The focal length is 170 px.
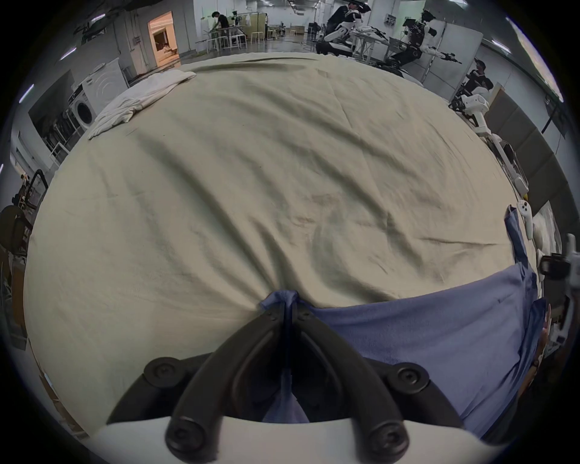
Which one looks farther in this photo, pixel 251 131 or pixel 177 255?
pixel 251 131

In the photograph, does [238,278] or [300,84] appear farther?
[300,84]

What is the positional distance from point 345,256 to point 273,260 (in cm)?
4.4

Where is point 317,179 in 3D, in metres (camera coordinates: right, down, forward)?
(0.021, -0.040, 0.124)

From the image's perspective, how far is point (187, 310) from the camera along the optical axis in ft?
0.274

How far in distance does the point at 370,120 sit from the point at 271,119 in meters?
0.126

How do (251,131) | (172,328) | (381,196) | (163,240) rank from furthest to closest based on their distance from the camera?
(251,131) → (381,196) → (163,240) → (172,328)

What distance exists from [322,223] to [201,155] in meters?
0.120

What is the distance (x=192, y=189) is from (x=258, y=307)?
0.098m

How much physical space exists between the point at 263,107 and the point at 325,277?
0.194 metres

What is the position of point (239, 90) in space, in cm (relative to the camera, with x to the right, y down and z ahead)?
(-7.6, -21.2, 19.1)

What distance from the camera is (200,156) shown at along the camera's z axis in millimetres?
129

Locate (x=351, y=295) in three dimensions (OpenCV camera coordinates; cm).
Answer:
(3.8, 3.9, 9.8)

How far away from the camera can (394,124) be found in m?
0.179

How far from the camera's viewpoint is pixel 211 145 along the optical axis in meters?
0.135

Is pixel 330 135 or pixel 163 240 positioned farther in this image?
pixel 330 135

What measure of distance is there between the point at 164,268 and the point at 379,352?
0.154 meters

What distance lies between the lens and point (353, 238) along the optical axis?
106 millimetres

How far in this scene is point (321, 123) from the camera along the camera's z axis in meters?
0.156

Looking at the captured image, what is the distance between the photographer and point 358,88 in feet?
0.748

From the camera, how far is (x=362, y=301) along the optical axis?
0.097 metres

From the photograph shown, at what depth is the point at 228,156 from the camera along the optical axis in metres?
0.129

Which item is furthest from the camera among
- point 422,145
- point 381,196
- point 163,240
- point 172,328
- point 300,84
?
point 300,84
